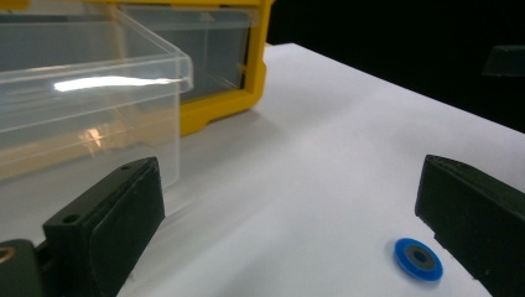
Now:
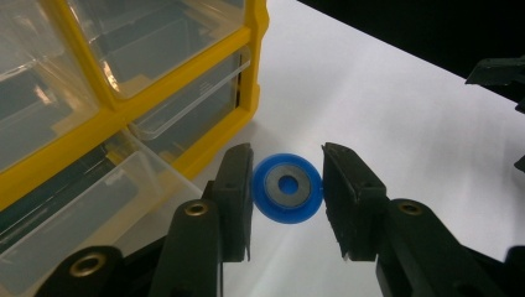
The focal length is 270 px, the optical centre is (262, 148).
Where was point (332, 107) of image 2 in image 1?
[342, 117]
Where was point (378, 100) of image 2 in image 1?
[393, 121]
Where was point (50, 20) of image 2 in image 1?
out of view
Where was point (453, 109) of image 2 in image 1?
[482, 141]
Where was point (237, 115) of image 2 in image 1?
[238, 94]
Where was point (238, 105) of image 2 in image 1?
[242, 88]
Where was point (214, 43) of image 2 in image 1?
out of view
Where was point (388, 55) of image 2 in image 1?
[404, 95]
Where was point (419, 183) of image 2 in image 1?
hidden
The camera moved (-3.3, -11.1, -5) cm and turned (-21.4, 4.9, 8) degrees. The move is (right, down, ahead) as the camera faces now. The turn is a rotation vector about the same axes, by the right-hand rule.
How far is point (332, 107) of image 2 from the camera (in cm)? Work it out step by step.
Same point in image 1: (342, 117)
Lens distortion: small
Corrected for the turn = (342, 117) rotated by (21.4, -4.9, -8) degrees = (313, -4)
Parallax in y = -4 − 107 = -111 px
Pixels from centre = -4 − 148 = -152 px
Depth = (focal length × move down − pixels from centre × move ahead) ÷ parallax = (270 × (-11.1) − (-152) × (-5)) ÷ (-111) = (-2997 − 760) ÷ (-111) = -3757 ÷ (-111) = 33.8 cm
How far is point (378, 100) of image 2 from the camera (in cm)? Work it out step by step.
Same point in image 1: (393, 121)
Lens distortion: small
Corrected for the turn = (393, 121) rotated by (21.4, -4.9, -8) degrees = (367, -6)
Parallax in y = -6 − 100 = -106 px
Pixels from centre = -6 − 148 = -154 px
Depth = (focal length × move down − pixels from centre × move ahead) ÷ parallax = (270 × (-11.1) − (-154) × (-5)) ÷ (-106) = (-2997 − 770) ÷ (-106) = -3767 ÷ (-106) = 35.5 cm
